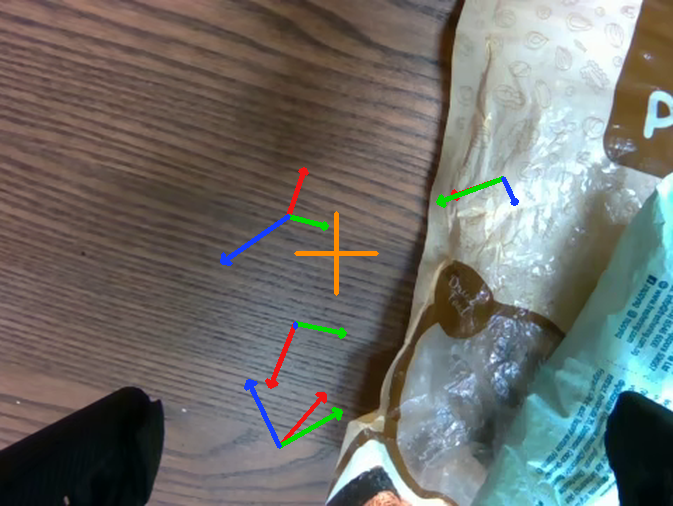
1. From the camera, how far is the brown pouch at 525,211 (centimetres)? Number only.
11.8
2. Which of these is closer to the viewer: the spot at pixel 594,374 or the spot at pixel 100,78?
spot at pixel 594,374
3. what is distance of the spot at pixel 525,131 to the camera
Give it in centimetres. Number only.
11.4
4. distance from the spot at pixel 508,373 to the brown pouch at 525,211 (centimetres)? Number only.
4.8
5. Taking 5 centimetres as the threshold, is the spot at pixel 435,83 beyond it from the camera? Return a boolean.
True
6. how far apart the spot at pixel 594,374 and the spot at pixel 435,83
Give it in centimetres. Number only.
9.3
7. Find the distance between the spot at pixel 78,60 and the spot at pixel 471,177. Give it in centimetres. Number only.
12.6
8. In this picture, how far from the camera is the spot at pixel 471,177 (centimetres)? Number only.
12.3
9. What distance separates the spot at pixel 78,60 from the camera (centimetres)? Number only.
14.8
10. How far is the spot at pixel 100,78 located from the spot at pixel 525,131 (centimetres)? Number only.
13.0
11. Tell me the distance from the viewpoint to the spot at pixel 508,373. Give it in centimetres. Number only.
13.0
